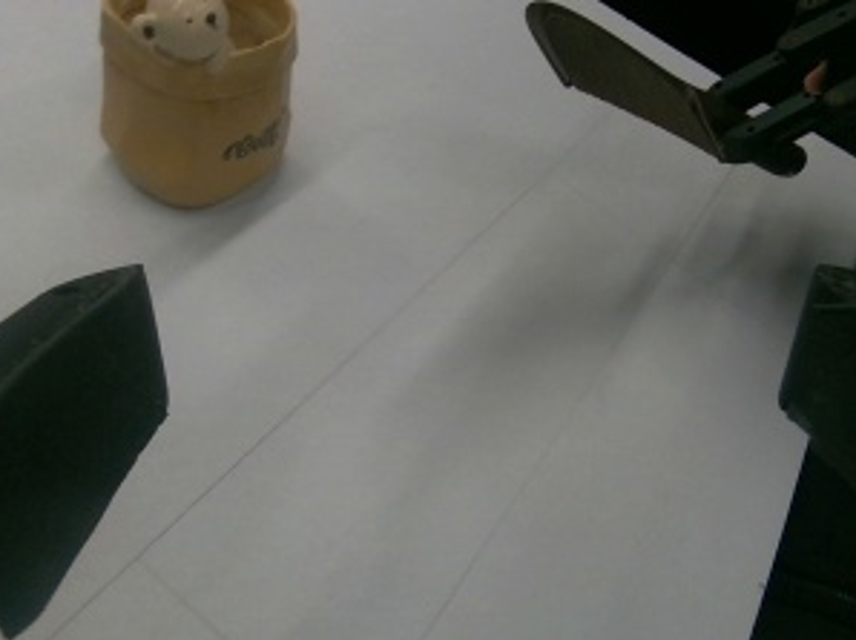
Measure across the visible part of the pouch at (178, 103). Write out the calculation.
Physical size ≈ 7.8 cm
Endpoints: (101, 103), (288, 103)
Size in pixels = 288 - 101 = 187 px
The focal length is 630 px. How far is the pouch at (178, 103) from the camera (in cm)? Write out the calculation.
Depth = focal length · physical size / size in pixels = 630 · 7.8 / 187 = 26.3 cm
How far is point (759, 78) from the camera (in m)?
0.294
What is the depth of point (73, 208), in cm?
27.5
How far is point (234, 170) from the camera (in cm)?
28.2
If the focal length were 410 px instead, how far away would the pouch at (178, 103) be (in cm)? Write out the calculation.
Depth = focal length · physical size / size in pixels = 410 · 7.8 / 187 = 17.1 cm
